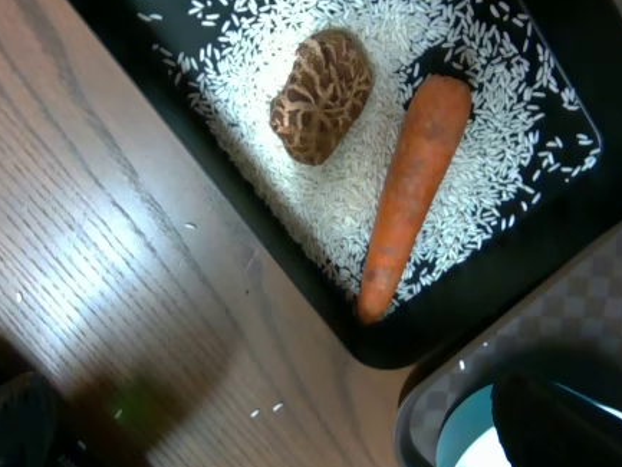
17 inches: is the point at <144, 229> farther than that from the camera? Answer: No
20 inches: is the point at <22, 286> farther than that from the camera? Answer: No
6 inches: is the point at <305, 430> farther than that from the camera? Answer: Yes
